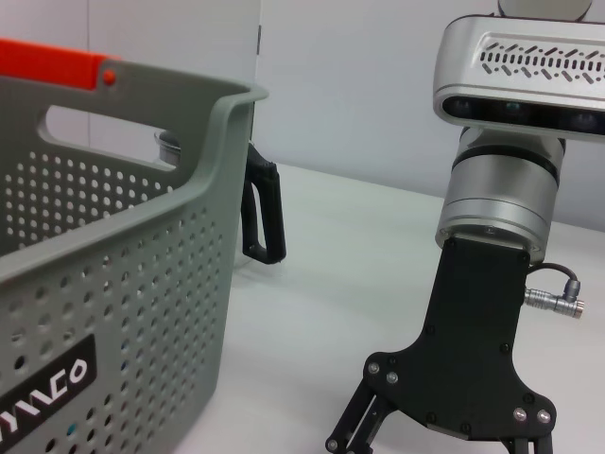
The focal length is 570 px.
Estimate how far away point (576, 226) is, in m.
0.79
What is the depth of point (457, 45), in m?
0.25
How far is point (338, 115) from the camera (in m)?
0.88
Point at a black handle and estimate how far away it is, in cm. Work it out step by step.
Pixel: (261, 172)
Endpoints: (259, 154), (265, 263)
Apparent span = √((265 − 259)² + (263 − 154)²) = 109 px
True span ≈ 9.7 cm
Distance = focal length × true span / apparent span = 570 × 9.7 / 109 = 50.7 cm
